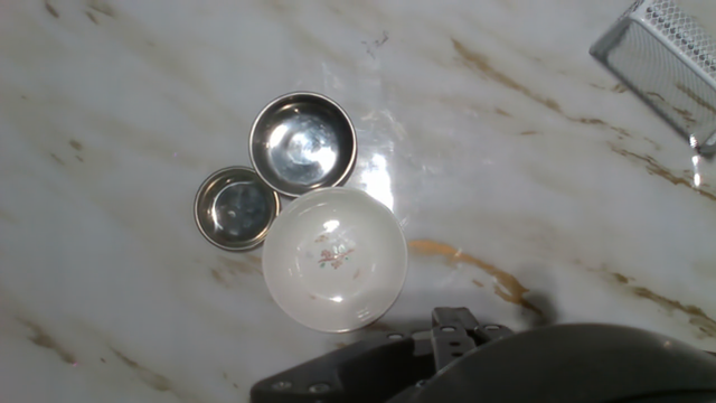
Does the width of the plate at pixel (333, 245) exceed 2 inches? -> yes
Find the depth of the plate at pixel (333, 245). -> 14.5 inches
